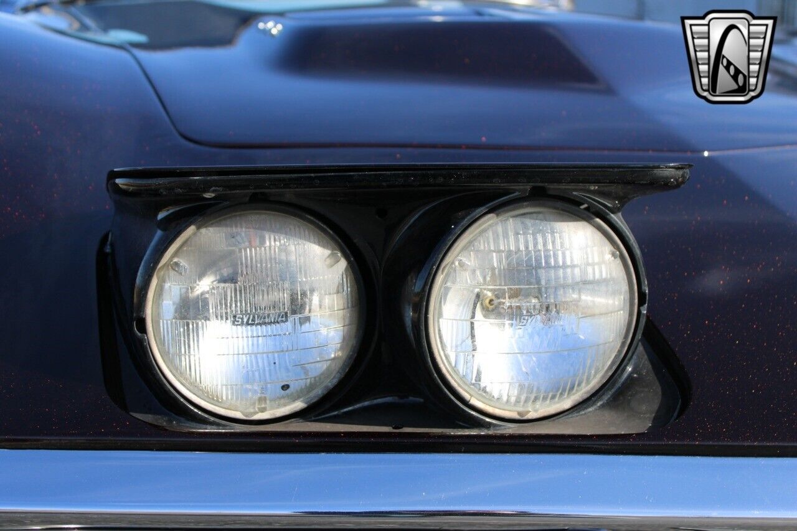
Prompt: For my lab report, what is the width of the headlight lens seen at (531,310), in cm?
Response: roughly 14.3 cm

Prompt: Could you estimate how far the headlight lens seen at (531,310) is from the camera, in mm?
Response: Close to 768 mm.

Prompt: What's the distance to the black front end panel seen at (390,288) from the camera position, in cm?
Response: The depth is 78.3 cm.

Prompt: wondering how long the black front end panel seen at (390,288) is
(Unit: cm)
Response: Maybe 35.9 cm.

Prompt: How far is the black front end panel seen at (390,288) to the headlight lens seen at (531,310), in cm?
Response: I'd say 9.3 cm.

